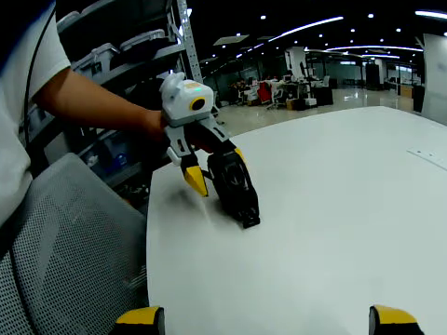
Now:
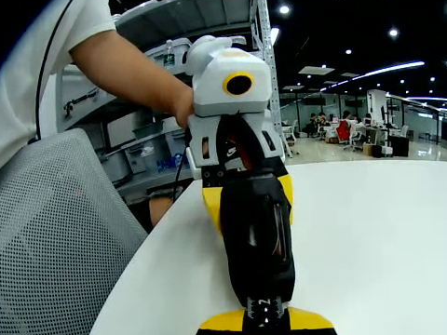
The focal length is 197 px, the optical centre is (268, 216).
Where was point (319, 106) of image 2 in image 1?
[237, 72]
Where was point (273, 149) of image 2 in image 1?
[223, 136]
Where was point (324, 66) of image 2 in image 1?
[238, 34]
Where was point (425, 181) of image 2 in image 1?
[336, 129]
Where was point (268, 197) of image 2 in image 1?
[235, 162]
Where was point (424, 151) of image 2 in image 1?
[350, 96]
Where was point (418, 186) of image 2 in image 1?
[330, 133]
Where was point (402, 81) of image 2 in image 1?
[321, 35]
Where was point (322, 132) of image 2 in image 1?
[243, 97]
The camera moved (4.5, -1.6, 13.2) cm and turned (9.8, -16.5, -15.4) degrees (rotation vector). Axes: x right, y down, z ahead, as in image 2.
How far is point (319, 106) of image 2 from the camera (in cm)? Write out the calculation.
Match in image 1: (237, 72)
Lens distortion: too large to triangulate
Depth ≈ 545.0 cm
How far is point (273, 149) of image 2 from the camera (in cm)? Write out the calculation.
Match in image 1: (223, 136)
Lens distortion: too large to triangulate
Depth ≈ 19.9 cm
